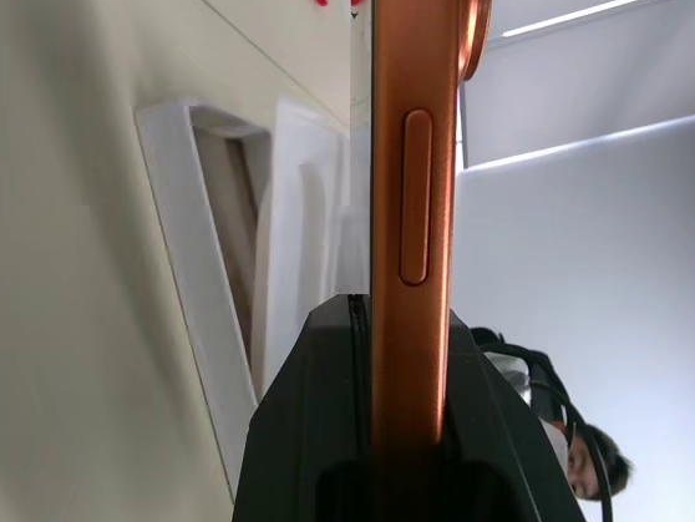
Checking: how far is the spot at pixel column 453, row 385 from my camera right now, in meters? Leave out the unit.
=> 0.067
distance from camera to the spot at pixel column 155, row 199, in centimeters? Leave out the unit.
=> 18.4
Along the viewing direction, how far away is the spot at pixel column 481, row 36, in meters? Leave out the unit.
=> 0.070
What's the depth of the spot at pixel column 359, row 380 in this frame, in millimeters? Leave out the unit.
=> 68
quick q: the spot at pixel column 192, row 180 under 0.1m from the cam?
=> No.
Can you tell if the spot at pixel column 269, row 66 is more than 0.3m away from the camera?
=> Yes.
